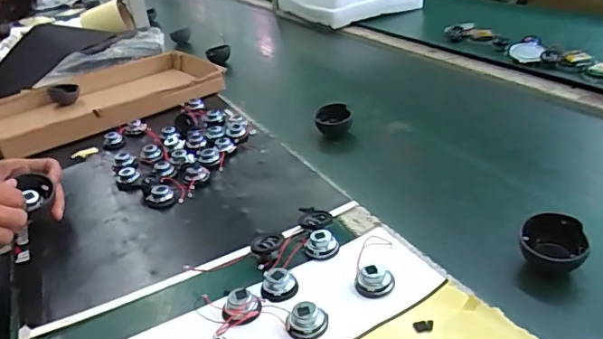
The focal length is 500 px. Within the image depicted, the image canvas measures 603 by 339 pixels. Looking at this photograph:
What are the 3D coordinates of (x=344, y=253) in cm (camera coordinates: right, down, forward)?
(4.5, 8.7, 52.1)

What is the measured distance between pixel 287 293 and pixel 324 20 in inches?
43.41

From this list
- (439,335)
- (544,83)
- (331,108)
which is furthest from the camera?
(544,83)

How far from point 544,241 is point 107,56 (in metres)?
1.098

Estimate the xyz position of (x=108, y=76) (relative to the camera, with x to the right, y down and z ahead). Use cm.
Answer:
(-45.5, -22.0, 119.1)

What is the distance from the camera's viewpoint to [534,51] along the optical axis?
976mm

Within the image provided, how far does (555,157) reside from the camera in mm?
661

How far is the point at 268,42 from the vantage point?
1537 mm

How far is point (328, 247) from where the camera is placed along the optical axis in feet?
1.719

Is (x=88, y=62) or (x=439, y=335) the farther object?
(x=88, y=62)

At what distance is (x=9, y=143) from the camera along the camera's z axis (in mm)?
827

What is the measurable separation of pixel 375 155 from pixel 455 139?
112 millimetres

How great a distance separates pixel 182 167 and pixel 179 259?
0.203 m

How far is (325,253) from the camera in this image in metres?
0.523

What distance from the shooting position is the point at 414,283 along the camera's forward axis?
18.56 inches

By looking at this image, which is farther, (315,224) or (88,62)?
(88,62)

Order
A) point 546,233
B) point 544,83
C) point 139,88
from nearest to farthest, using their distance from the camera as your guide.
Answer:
point 546,233
point 544,83
point 139,88

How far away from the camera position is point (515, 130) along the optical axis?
738 millimetres

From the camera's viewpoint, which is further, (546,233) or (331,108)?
(331,108)

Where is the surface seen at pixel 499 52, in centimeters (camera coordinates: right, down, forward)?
(41.5, -24.4, 105.8)

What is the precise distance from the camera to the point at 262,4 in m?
1.897

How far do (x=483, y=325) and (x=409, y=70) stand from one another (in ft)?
2.595

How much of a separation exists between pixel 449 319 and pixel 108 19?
135.3 centimetres
